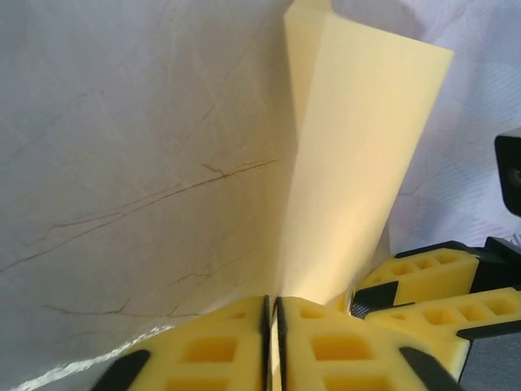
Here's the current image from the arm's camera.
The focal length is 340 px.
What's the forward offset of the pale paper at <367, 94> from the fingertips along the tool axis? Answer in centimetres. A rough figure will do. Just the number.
5
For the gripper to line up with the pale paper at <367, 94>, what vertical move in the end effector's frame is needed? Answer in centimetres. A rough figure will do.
up by 5
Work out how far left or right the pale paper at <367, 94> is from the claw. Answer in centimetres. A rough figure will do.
right by 3
